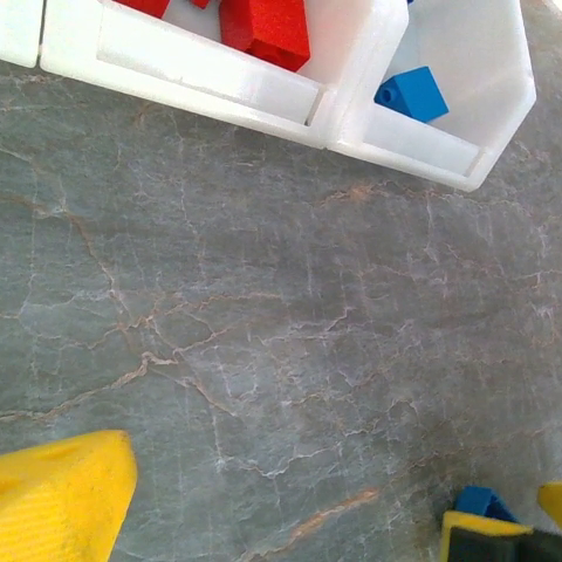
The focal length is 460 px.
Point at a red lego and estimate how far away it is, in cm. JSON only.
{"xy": [264, 28], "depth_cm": 21.0}
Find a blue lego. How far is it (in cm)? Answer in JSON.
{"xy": [411, 94], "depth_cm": 26.9}
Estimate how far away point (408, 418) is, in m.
0.265
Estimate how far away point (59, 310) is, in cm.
16.8
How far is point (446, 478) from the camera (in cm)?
27.5
